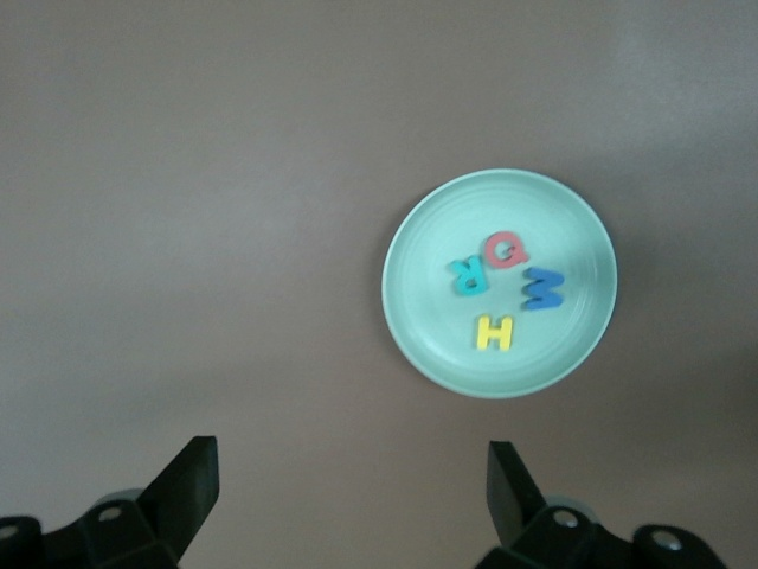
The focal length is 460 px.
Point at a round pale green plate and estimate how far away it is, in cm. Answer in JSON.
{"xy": [432, 319], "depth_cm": 42.9}
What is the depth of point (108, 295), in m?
0.453
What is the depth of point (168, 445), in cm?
47.9
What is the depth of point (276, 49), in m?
0.399
